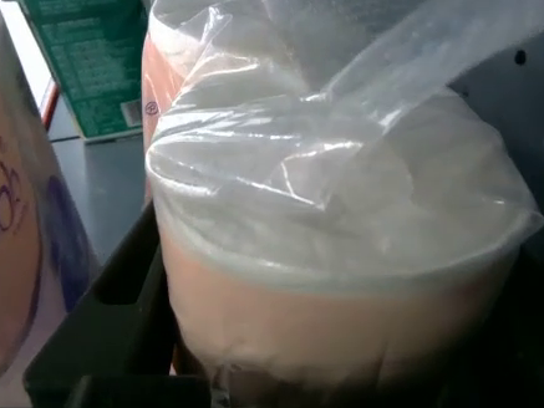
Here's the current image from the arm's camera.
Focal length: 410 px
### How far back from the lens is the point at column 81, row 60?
39.7 centimeters.

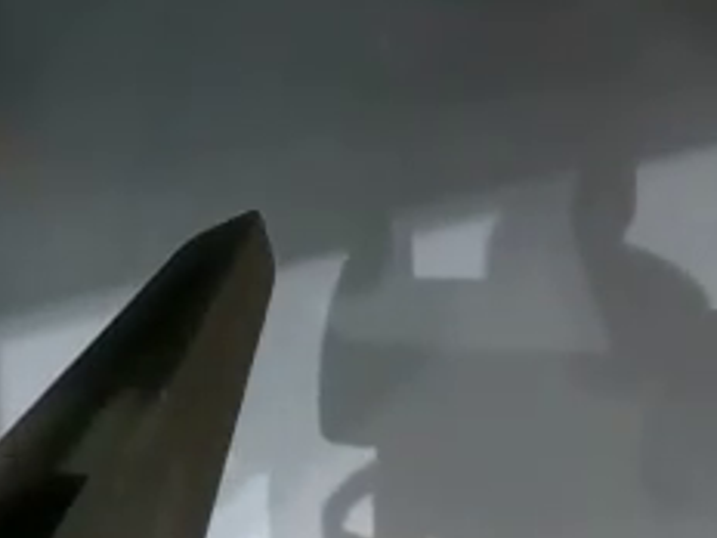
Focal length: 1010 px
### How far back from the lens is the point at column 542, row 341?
20.9 centimeters.

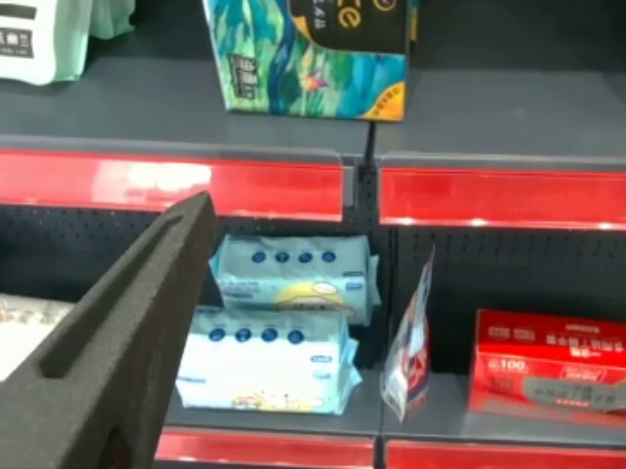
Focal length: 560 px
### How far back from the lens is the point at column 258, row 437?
68.0 centimeters.

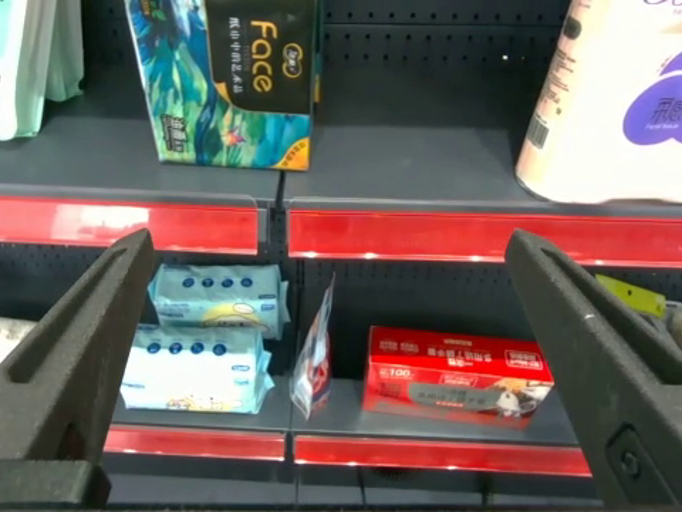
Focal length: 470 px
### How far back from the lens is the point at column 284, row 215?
40.0 centimeters.

